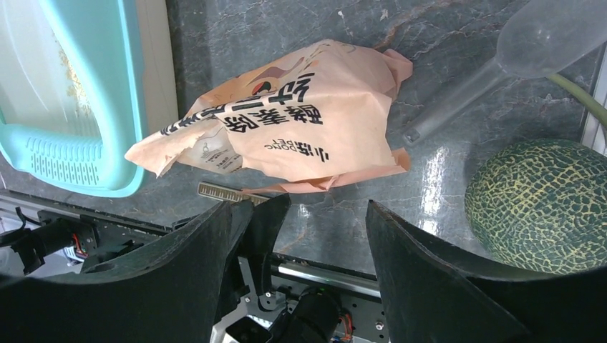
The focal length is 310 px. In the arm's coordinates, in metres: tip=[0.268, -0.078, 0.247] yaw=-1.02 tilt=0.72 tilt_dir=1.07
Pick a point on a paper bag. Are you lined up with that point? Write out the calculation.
Paper bag: at (289, 121)
Going straight down, the gripper lands at: (342, 169)
Offset right in the image ≈ -0.039 m
Offset up in the image ≈ 0.032 m
Image right, in the arm's axes = (cos(yaw), sin(yaw)) = (cos(-1.02), sin(-1.02)) = (0.523, -0.852)
Image up, in the arm's axes = (-sin(yaw), cos(yaw)) = (0.852, 0.523)
Move = offset right × image right + offset up × image up = -0.039 × (0.523, -0.852) + 0.032 × (0.852, 0.523) = (0.007, 0.050) m
Target = tip + move = (0.268, -0.078) + (0.007, 0.050) = (0.275, -0.028) m
Length of the move = √(0.007² + 0.050²) = 0.050 m
Lined up (within 0.02 m)? 0.050 ≥ 0.02, so no
